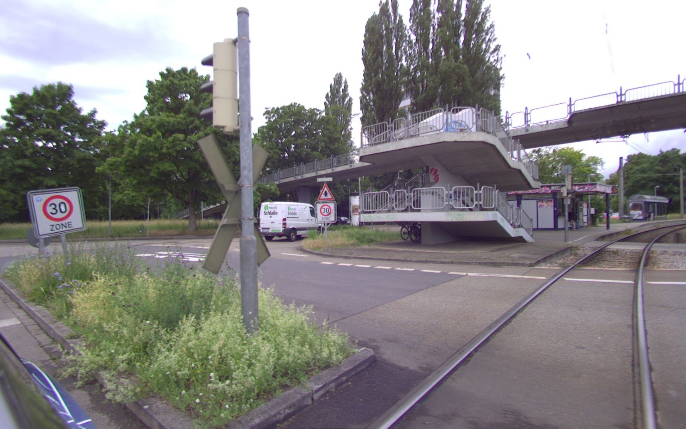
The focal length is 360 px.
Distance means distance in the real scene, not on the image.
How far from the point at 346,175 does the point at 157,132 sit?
14.8 meters

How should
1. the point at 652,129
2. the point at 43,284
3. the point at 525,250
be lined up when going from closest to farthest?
the point at 43,284
the point at 525,250
the point at 652,129

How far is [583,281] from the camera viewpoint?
784 centimetres

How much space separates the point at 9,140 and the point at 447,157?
31256mm

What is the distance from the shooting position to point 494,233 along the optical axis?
48.8 ft

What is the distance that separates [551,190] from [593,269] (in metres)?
17.5

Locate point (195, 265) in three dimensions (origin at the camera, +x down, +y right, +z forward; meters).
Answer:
(1.67, -4.72, 11.86)

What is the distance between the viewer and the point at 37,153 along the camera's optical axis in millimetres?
26139

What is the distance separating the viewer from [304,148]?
40.4 meters

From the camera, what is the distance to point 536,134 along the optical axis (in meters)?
19.3

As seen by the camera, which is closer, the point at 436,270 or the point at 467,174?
the point at 436,270

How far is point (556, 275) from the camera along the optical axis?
28.6 feet

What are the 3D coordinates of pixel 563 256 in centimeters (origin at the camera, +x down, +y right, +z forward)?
(150, 812, 1284)

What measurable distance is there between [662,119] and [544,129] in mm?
4650

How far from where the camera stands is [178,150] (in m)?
24.8

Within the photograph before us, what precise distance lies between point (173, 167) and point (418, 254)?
20.0m

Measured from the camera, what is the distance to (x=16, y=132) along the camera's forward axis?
2776cm

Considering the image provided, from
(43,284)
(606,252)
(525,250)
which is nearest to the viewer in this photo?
(43,284)

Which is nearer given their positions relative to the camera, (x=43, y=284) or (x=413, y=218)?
(x=43, y=284)

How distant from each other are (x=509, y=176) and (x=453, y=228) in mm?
3651

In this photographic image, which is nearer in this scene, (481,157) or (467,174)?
(481,157)

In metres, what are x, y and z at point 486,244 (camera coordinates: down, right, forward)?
(1.36, 6.72, 16.09)

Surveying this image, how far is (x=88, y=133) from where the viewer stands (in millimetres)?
28409
